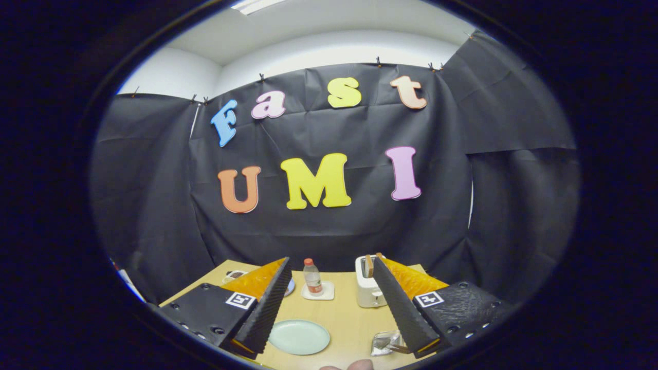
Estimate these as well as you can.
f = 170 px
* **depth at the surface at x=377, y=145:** 31.7 in
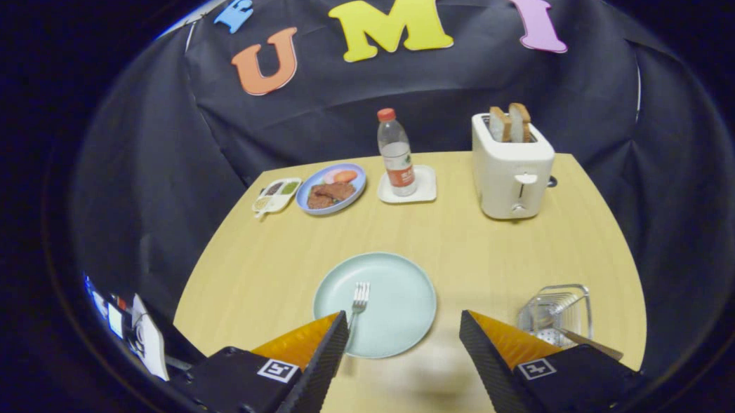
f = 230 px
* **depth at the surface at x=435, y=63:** 20.4 in
